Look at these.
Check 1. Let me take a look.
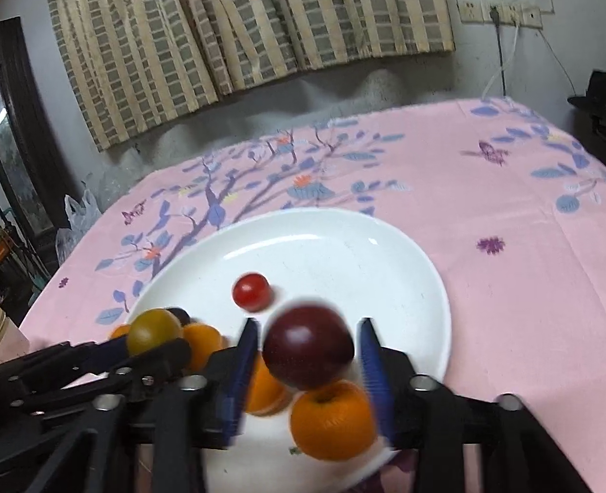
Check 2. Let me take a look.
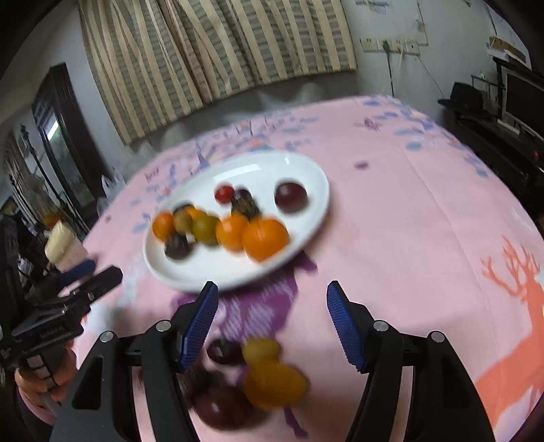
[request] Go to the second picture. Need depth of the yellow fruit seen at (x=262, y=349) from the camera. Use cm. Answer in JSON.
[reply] {"estimate_cm": 13.4}
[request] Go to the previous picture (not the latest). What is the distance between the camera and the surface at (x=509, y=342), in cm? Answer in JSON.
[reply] {"estimate_cm": 15.5}
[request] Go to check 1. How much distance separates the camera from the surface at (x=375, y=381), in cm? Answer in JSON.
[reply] {"estimate_cm": 8.1}
